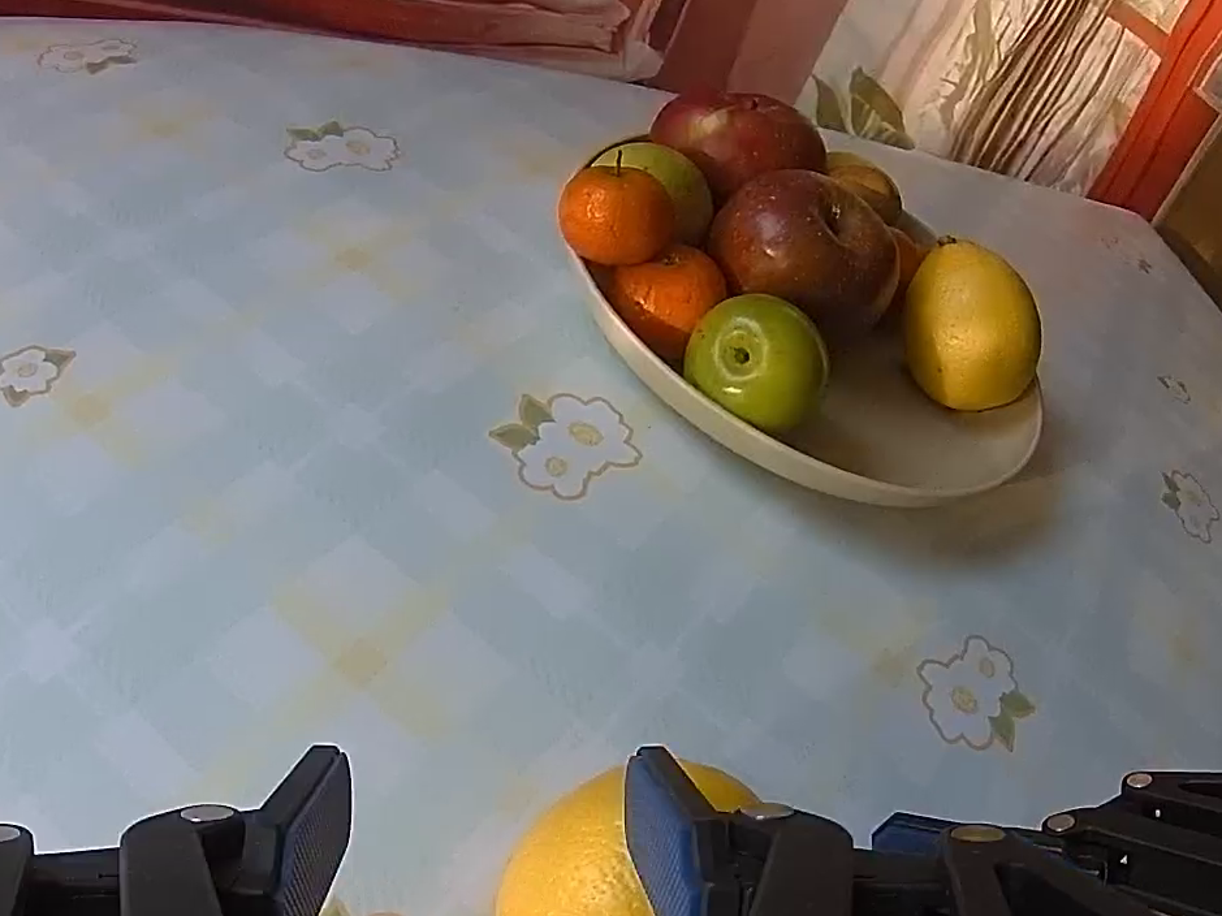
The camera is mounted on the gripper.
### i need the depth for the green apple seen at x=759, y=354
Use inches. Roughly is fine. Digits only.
11

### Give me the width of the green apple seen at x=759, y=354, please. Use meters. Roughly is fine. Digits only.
0.04

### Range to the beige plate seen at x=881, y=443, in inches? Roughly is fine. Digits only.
13

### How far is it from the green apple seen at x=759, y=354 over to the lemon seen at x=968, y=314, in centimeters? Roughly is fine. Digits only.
10

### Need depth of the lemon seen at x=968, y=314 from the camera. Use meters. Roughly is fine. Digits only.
0.31

